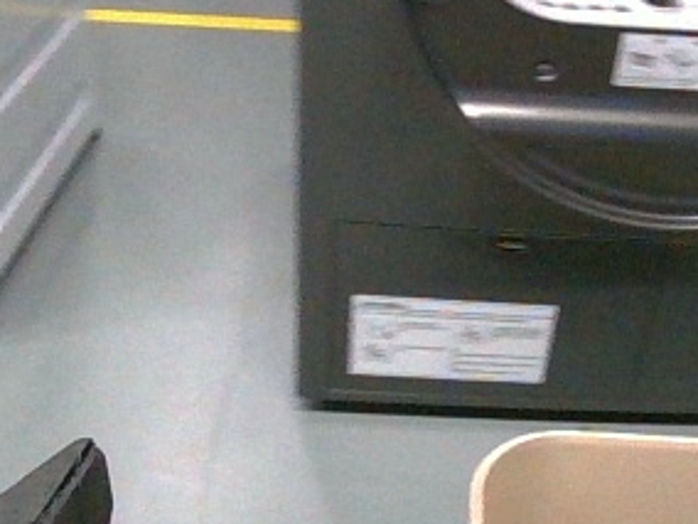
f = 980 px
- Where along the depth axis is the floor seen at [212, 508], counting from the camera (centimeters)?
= 81.3
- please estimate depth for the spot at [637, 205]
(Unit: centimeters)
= 81.8
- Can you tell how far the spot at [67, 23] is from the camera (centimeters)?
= 121.5
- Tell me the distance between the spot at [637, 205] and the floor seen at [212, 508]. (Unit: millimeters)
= 436
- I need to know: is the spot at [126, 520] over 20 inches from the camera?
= yes
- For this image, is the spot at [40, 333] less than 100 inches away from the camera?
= yes
